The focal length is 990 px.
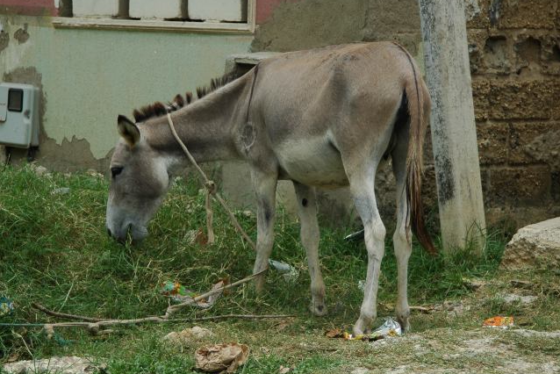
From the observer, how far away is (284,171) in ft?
20.6

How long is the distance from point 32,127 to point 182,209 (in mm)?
2384

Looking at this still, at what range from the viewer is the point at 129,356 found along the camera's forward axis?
522 cm

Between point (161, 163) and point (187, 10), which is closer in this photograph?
point (161, 163)

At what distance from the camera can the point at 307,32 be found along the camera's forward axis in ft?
26.3

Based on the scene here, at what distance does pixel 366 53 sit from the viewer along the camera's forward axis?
5.80 metres

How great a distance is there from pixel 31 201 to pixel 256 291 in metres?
1.93

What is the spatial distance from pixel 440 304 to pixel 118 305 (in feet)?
6.95

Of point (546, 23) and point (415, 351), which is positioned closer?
point (415, 351)

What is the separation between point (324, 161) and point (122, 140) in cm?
156

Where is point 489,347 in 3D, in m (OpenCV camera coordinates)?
(1.09, 0.83, 5.15)

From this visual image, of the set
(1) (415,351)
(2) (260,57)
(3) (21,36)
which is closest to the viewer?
(1) (415,351)

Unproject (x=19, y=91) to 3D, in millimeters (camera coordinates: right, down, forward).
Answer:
(-2433, -890, 9291)

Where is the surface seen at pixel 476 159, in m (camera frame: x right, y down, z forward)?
(1.41, -0.20, 7.16)

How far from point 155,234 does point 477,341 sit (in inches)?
110

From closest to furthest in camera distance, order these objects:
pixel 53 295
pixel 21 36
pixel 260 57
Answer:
pixel 53 295 < pixel 260 57 < pixel 21 36

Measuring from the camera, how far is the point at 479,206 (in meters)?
7.20

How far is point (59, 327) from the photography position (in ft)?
18.9

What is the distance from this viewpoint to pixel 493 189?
309 inches

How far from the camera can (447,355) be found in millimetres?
4973

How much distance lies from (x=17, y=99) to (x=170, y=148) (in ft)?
10.4

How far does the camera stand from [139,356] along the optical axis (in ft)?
16.6

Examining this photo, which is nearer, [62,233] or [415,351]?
[415,351]
